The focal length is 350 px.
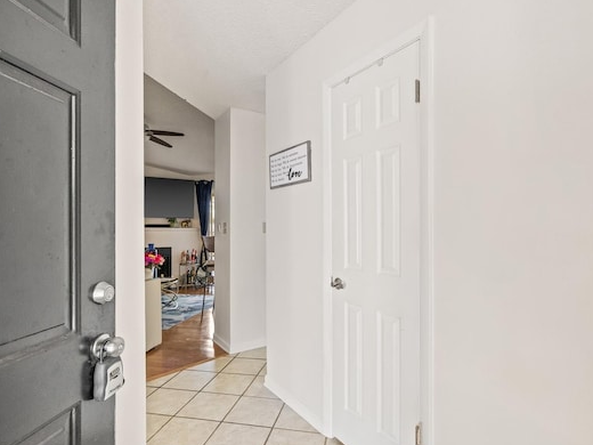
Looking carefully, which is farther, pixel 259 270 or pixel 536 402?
pixel 259 270

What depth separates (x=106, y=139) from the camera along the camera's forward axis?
93 cm

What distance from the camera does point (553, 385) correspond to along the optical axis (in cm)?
105

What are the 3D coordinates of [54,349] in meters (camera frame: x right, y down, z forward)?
(-0.51, 0.27, 0.76)

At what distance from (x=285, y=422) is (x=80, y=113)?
7.00 ft

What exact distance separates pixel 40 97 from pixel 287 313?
207 centimetres

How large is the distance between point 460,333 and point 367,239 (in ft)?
2.16

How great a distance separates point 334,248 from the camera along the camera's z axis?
208 cm

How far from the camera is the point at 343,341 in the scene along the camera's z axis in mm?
2005

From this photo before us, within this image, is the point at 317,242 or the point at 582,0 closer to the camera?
the point at 582,0

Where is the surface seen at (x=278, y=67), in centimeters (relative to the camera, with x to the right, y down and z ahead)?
(-13, -116, 269)

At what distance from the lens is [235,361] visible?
3374 mm

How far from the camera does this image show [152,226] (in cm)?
821

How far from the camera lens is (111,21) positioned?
97 centimetres

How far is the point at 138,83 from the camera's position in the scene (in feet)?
4.10

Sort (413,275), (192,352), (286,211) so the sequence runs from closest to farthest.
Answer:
(413,275) < (286,211) < (192,352)

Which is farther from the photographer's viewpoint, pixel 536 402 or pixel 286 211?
pixel 286 211

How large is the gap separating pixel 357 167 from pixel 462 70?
27.4 inches

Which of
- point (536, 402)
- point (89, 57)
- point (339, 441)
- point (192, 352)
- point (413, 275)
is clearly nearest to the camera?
point (89, 57)

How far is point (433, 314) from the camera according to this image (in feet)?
4.68

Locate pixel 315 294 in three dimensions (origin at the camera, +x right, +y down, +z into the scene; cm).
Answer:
(12, 46, 224)

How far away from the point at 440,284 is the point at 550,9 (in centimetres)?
98

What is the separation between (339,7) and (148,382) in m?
3.01
